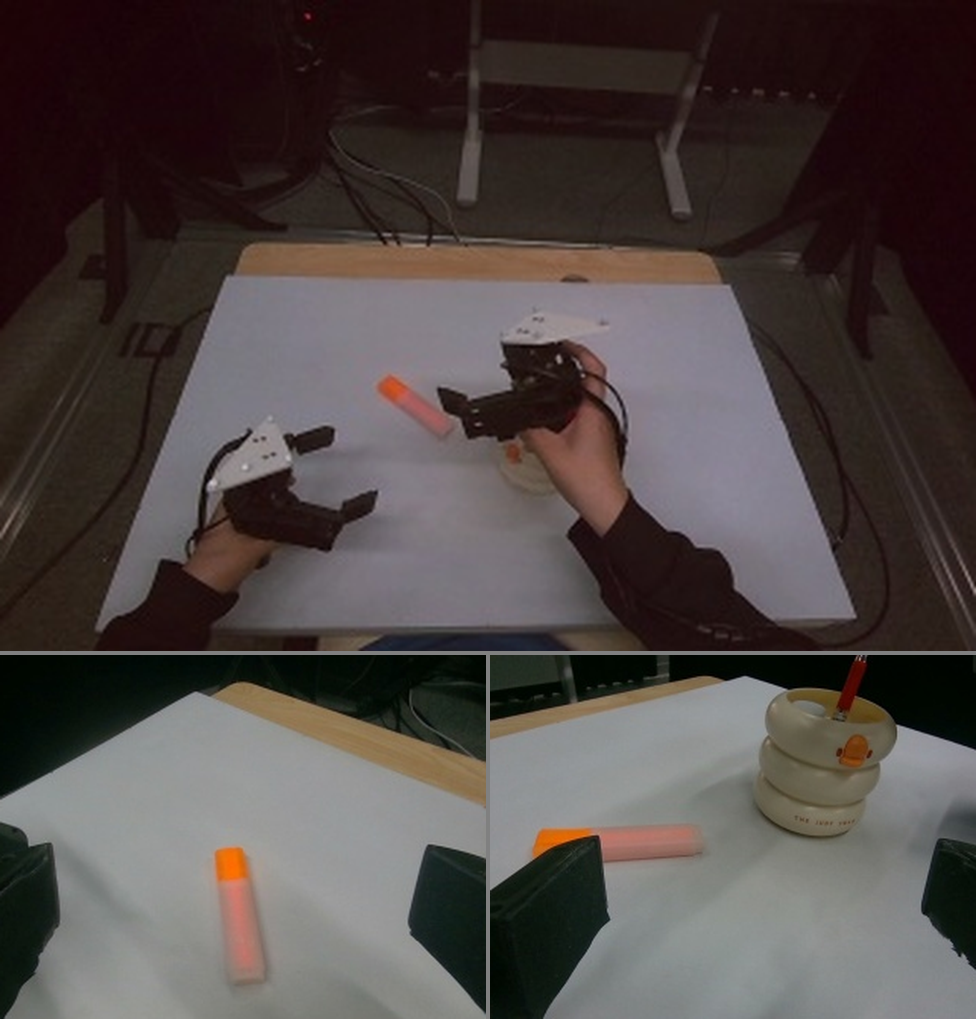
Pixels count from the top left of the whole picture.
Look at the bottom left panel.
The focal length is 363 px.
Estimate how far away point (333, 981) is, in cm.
24.6
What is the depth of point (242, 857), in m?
0.31
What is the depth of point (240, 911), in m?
0.28
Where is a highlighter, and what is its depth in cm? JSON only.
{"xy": [238, 914], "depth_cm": 27.3}
